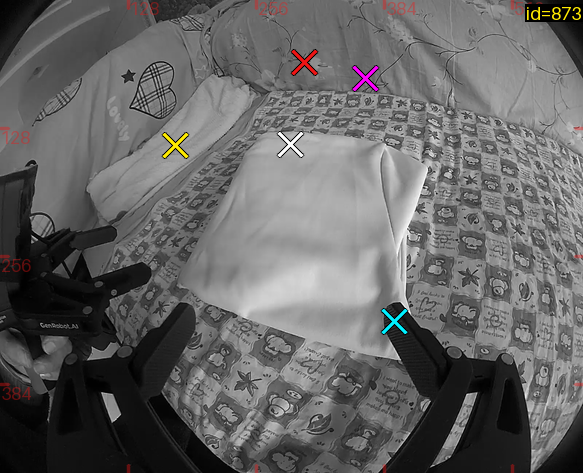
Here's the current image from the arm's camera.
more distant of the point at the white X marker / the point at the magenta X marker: The point at the magenta X marker.
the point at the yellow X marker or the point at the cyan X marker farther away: The point at the yellow X marker.
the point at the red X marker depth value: 18.6 inches.
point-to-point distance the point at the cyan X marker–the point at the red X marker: 25.6 inches.
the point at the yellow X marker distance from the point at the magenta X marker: 22.5 inches.
